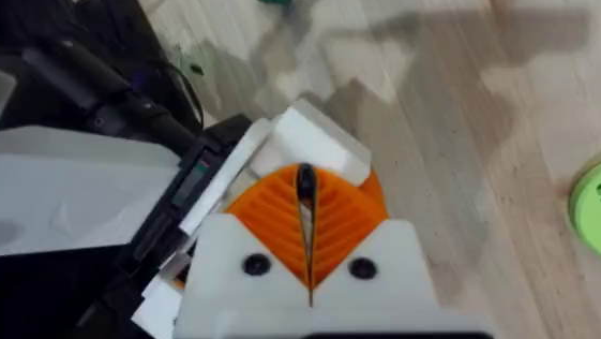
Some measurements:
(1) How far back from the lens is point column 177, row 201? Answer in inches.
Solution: 7.8in
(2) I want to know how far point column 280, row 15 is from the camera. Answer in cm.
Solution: 35.0cm
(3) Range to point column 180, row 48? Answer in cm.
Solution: 38.8cm
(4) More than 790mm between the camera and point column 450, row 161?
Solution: nope
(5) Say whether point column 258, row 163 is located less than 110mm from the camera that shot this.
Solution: nope
